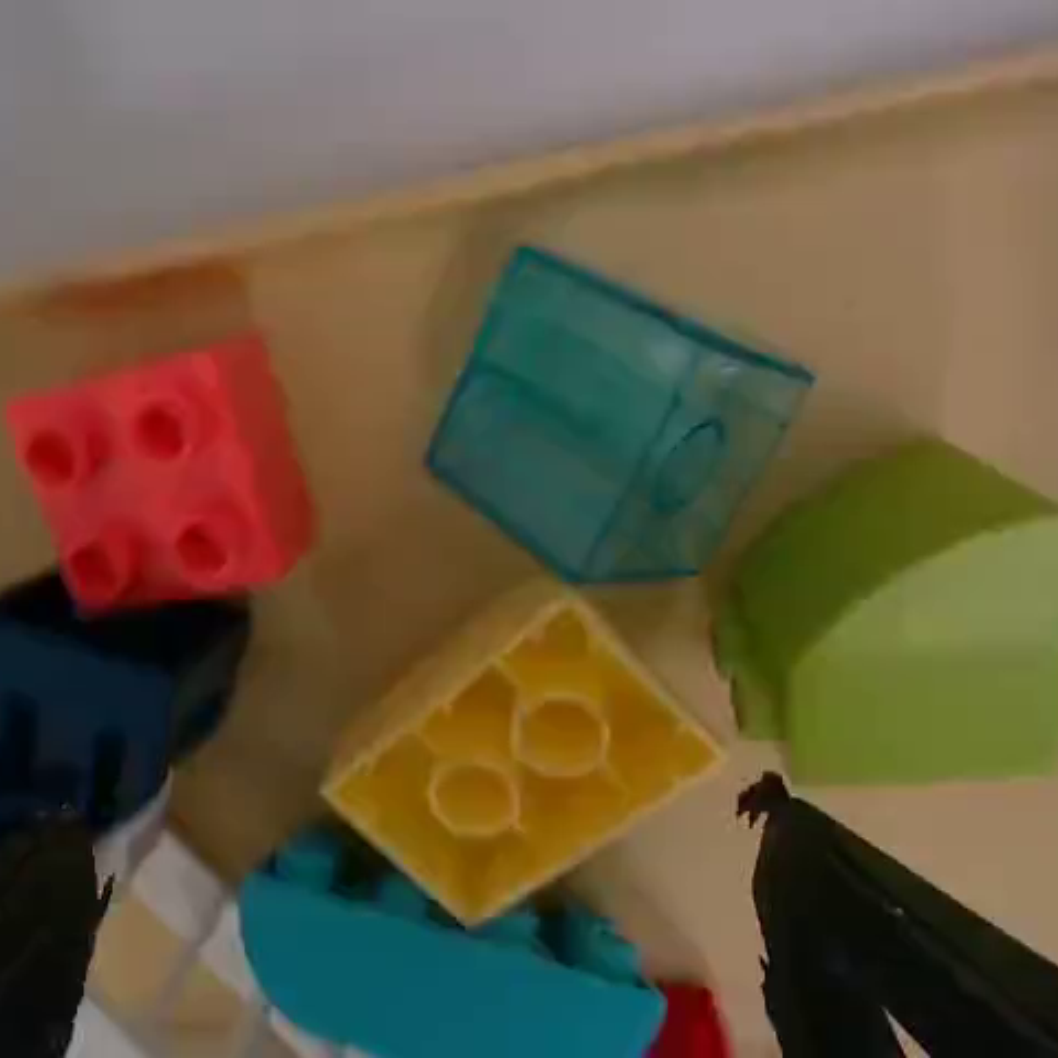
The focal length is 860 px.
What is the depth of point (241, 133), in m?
0.122
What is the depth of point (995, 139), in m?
0.108
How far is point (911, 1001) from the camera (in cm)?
6.6
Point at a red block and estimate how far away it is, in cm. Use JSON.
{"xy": [166, 470], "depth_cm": 11.9}
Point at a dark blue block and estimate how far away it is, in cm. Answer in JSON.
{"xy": [62, 706], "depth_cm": 12.0}
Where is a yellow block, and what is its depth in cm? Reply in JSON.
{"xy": [525, 750], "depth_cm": 11.8}
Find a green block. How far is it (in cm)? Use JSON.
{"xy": [911, 620], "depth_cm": 10.0}
